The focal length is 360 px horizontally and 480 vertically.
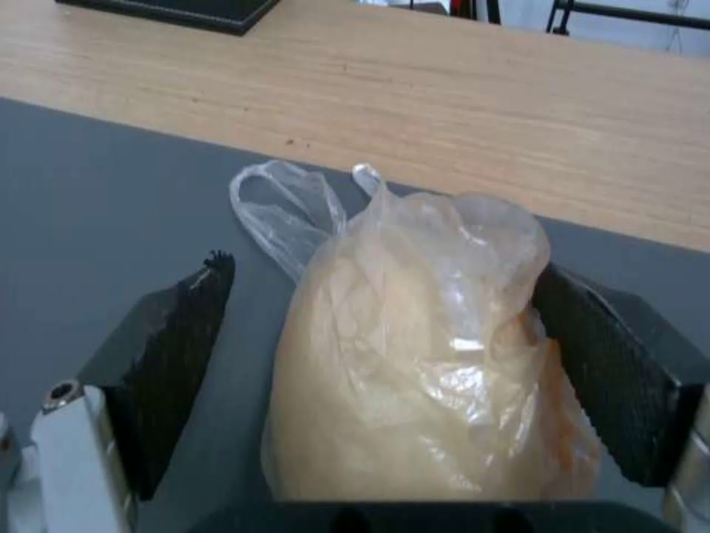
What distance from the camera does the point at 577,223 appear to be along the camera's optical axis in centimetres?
18.5

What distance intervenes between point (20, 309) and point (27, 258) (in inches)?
0.93

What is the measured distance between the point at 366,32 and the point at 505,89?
12.8 cm

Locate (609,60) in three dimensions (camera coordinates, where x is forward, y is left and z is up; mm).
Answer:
(311, -220, 132)

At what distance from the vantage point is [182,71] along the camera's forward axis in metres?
0.263

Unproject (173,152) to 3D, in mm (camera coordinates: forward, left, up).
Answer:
(205, 105, 48)

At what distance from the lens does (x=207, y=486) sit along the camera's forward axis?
109 millimetres

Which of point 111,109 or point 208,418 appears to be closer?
point 208,418

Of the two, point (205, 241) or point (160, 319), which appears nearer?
point (160, 319)

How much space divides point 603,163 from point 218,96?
0.815ft

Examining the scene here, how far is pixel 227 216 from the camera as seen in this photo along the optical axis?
0.177 metres

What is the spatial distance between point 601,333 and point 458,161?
0.136m

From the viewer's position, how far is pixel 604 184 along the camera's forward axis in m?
0.206

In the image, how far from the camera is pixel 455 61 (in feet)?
0.959

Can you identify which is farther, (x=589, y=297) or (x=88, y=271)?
(x=88, y=271)

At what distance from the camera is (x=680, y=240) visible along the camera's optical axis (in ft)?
0.596

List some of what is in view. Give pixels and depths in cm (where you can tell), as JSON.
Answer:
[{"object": "ball", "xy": [414, 348]}, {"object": "mat", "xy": [97, 215], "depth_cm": 17.4}]

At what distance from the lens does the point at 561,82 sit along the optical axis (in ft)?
0.921
